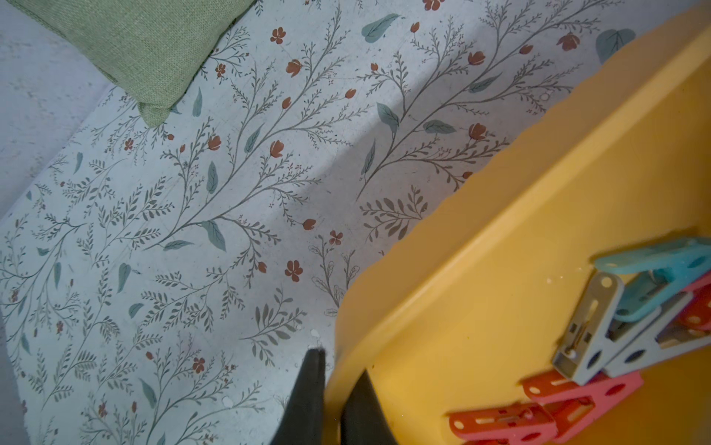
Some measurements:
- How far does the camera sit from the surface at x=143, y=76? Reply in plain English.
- Its depth is about 0.237 metres.
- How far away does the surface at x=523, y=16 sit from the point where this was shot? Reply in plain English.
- Somewhere near 0.178 metres.
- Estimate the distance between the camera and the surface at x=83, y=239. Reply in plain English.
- Maybe 0.310 metres.
